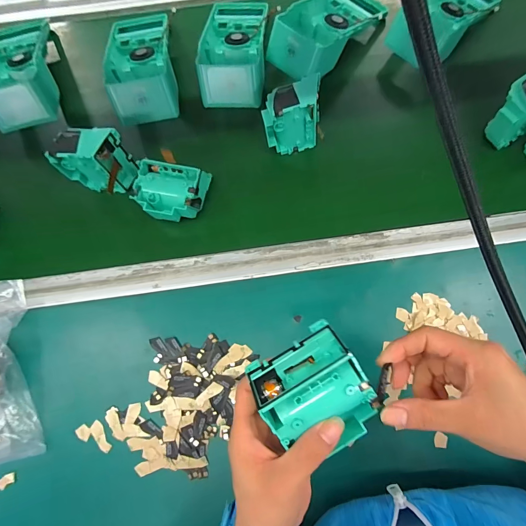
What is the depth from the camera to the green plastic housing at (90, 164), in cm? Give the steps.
Edges: (48, 161), (135, 162)
True span parallel to the image plane ≈ 10.7 cm
Apparent span = √((135 - 48)² + (162 - 161)²) = 87 px
Focal length ≈ 330 px
Distance from the camera = focal length · true span / apparent span = 330 · 10.7 / 87 = 40.6 cm
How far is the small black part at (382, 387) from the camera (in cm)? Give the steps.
Edges: (388, 363), (377, 410)
True span parallel to the image plane ≈ 3.5 cm
Apparent span = √((388 - 377)² + (410 - 363)²) = 48 px
Distance from the camera = focal length · true span / apparent span = 330 · 3.5 / 48 = 24.1 cm
